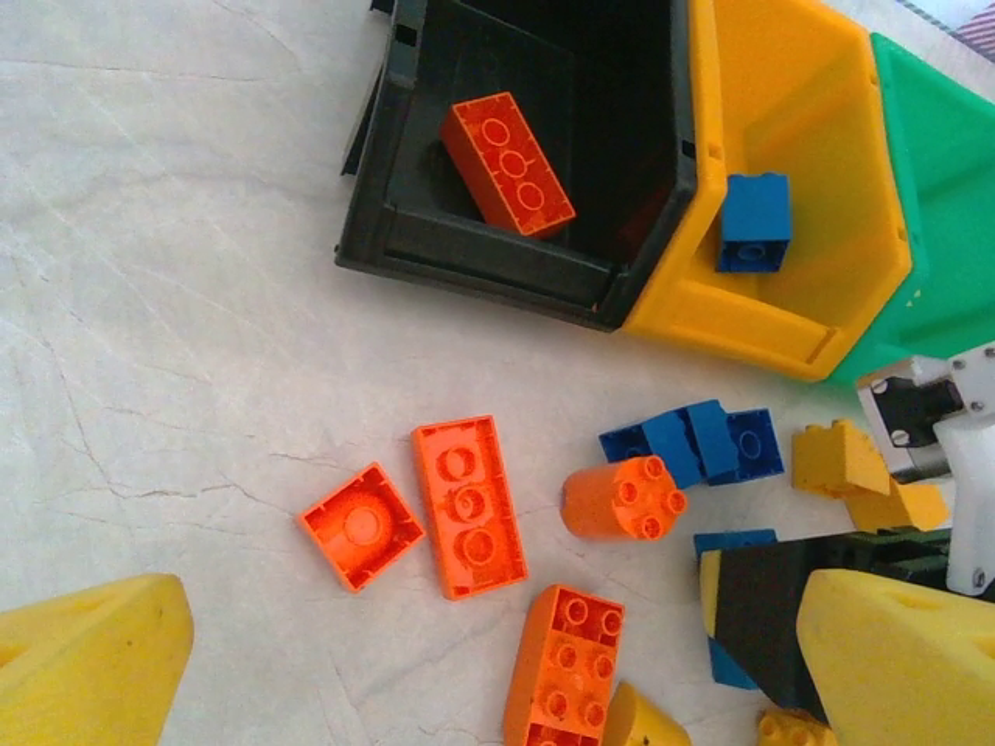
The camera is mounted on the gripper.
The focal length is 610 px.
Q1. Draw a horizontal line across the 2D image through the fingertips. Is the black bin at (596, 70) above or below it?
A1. above

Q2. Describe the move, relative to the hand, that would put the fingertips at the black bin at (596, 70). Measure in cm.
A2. right by 5.4, up by 7.6 and forward by 27.1

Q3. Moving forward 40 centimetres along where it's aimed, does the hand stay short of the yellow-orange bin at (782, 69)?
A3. no

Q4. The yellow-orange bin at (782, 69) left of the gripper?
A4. no

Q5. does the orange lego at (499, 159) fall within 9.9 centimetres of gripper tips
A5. no

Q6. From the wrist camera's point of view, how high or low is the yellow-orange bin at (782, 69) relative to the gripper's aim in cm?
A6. up by 7.8

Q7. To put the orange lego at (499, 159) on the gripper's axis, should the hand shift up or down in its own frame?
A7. up

